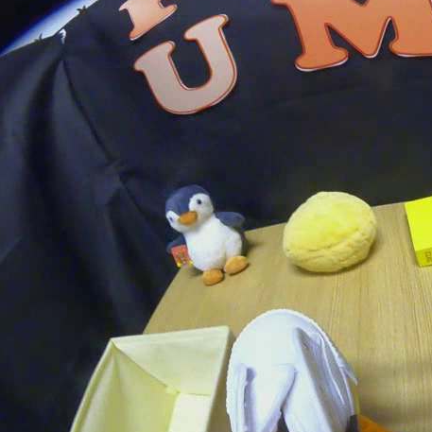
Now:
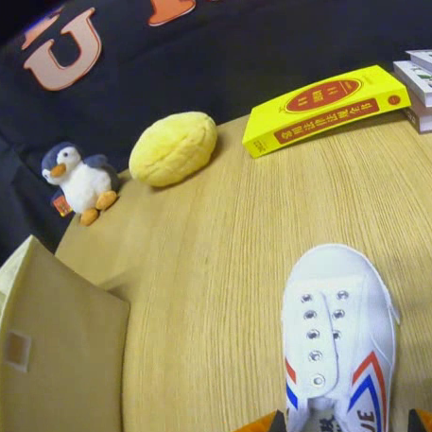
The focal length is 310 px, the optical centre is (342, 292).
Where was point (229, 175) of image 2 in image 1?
[395, 279]
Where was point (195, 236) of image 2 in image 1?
[374, 342]
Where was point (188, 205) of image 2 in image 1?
[354, 303]
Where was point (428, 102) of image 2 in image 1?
out of view
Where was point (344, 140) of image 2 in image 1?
out of view
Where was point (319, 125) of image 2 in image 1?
out of view
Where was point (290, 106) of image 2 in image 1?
out of view
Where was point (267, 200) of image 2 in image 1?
out of view
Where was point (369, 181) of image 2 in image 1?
out of view
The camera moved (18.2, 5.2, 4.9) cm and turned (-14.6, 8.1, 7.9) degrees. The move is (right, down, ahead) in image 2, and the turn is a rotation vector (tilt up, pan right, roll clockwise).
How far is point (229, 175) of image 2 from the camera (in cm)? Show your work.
Match in image 1: (395, 279)
Lens distortion: too large to triangulate
Depth ≈ 42.4 cm
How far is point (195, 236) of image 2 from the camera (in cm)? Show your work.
Match in image 1: (374, 342)
Lens distortion: too large to triangulate
Depth ≈ 37.4 cm
